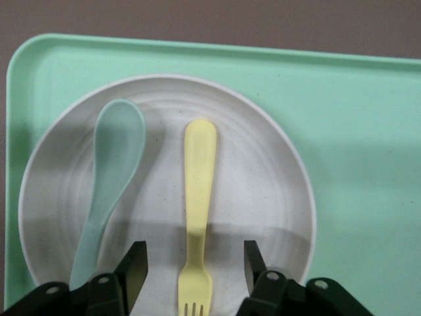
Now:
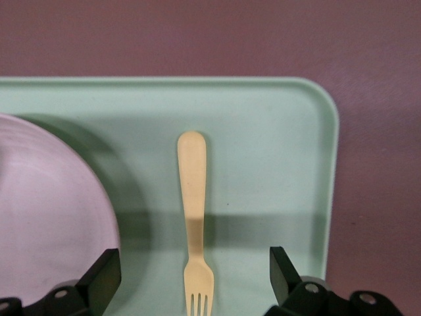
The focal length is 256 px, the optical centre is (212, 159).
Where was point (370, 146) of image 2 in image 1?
out of view
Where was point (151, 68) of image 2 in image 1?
[351, 48]
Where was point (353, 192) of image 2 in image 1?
out of view
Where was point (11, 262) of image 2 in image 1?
[159, 252]
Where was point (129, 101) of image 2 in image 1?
[324, 80]
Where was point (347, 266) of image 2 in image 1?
out of view
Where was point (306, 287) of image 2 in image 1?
on the gripper
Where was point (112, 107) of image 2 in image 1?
[304, 85]
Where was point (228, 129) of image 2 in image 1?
out of view
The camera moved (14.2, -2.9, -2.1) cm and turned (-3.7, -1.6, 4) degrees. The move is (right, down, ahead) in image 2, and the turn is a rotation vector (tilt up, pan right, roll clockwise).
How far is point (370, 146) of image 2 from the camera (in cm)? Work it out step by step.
Match in image 1: out of view, so can't triangulate
Depth by eye ~ 19.0 cm
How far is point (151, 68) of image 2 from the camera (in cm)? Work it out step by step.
Match in image 1: (351, 48)
Lens distortion: small
With the camera's turn undone = (351, 48) rotated by (3.7, 1.6, -4) degrees = (356, 16)
Shift in x = 356 - 151 = 205 px
Pixels from centre = 356 - 212 = 144 px
Depth = (focal length * move right - pixels from centre * move ahead) / shift = (256 * 14.2 - 144 * (-2.1)) / 205 = (3635.2 - (-302.4)) / 205 = 3937.6 / 205 = 19.2 cm
